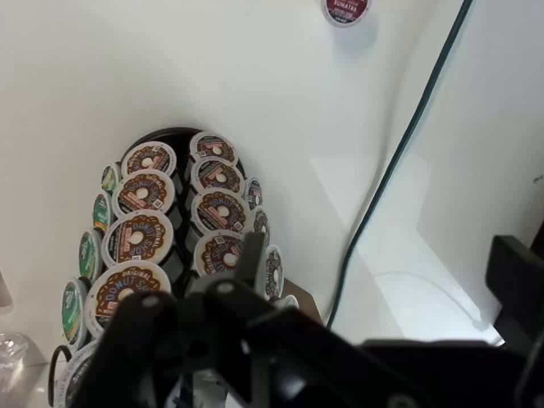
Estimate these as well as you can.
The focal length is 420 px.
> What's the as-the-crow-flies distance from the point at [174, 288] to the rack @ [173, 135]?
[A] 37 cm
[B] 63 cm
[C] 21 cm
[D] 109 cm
C
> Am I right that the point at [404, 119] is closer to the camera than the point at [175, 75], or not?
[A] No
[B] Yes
A
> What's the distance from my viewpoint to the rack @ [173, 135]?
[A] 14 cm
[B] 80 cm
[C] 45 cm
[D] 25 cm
C
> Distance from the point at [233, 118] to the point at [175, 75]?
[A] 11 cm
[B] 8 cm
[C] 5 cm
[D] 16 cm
B
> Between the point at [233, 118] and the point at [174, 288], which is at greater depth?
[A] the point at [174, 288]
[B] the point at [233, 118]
B
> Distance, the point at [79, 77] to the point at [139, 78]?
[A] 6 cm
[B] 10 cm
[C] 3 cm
A
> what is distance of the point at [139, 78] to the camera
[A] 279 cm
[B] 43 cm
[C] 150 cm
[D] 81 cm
B
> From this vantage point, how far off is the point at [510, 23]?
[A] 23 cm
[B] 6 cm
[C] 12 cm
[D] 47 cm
D
